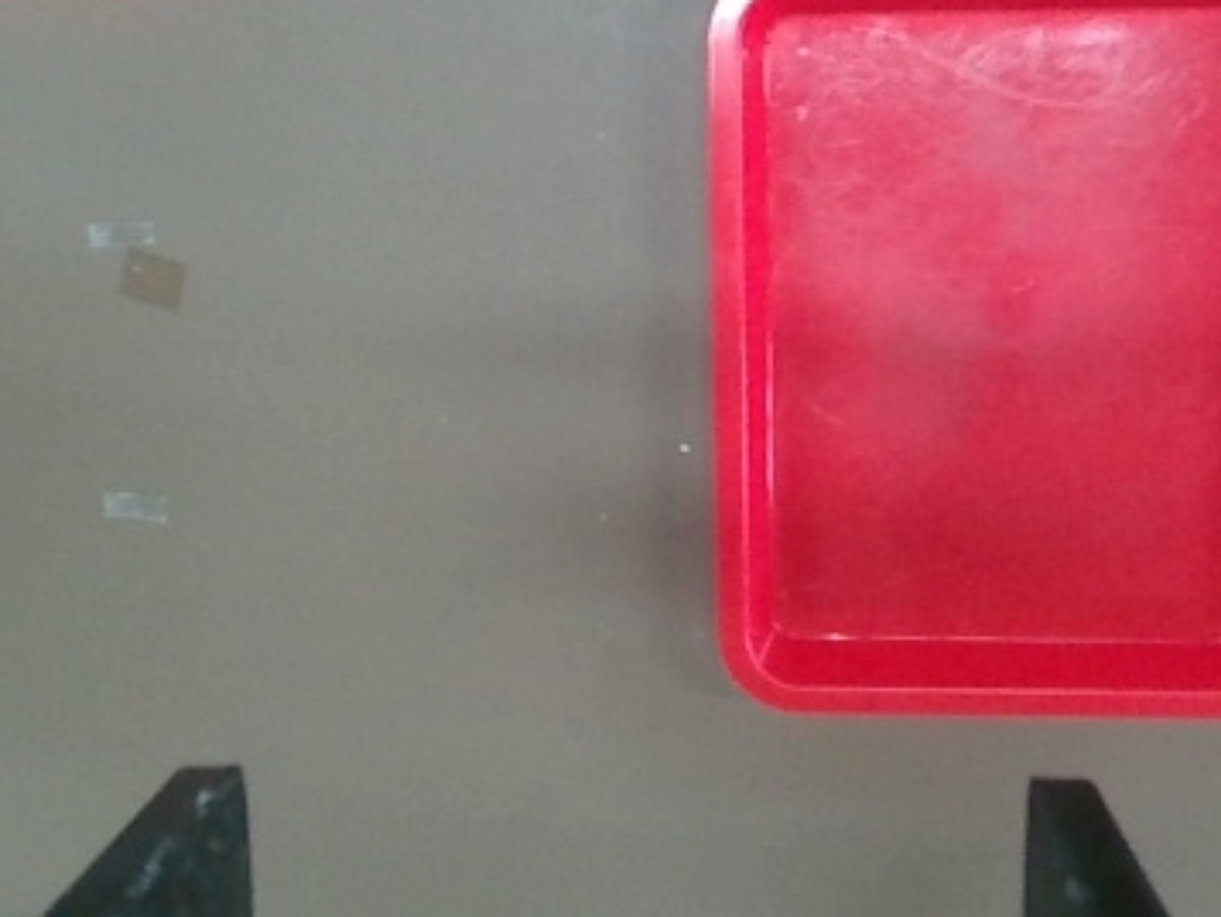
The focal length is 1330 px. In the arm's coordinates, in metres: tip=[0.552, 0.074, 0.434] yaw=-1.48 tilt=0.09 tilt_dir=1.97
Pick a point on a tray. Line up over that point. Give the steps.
Tray: at (1038, 189)
Where the gripper would land: (783, 319)
Error right in the image ≈ 0.111 m
Error up in the image ≈ 0.057 m
Image right, in the arm's axes = (cos(yaw), sin(yaw)) = (cos(-1.48), sin(-1.48)) = (0.091, -0.996)
Image up, in the arm's axes = (-sin(yaw), cos(yaw)) = (0.996, 0.091)
Move = error right × image right + error up × image up = 0.111 × (0.091, -0.996) + 0.057 × (0.996, 0.091) = (0.067, -0.105) m
Goal = tip + move = (0.552, 0.074) + (0.067, -0.105) = (0.619, -0.031) m
Length of the move = √(0.067² + (-0.105)²) = 0.125 m
Lined up to begin with (within 0.02 m)? 0.125 ≥ 0.02, so no
